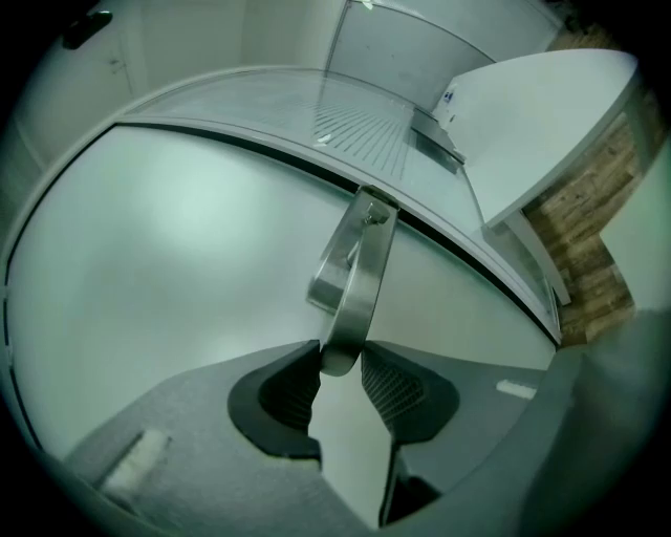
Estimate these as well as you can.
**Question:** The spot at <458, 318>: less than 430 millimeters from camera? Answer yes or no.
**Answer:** yes

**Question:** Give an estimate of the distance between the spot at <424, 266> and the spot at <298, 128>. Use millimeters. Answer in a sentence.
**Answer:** A straight line from the spot at <424, 266> to the spot at <298, 128> would be 379 millimeters long.

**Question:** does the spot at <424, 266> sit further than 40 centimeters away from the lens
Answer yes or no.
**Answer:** no

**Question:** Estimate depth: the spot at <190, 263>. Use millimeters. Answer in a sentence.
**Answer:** The distance from the camera to the spot at <190, 263> is 130 millimeters.

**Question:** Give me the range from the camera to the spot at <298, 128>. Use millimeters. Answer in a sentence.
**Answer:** The camera sees the spot at <298, 128> at a depth of 279 millimeters.

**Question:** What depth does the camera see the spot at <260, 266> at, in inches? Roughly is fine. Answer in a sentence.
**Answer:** The spot at <260, 266> appears at a camera distance of 6 inches.

